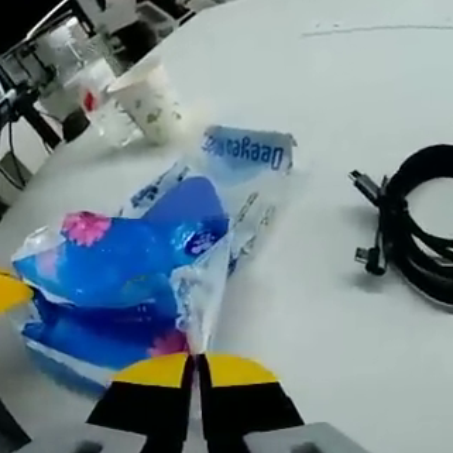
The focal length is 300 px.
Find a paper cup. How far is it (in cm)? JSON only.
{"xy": [143, 93], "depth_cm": 28.0}
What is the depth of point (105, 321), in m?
0.158
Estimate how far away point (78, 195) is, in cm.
34.8
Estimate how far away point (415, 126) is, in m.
0.176
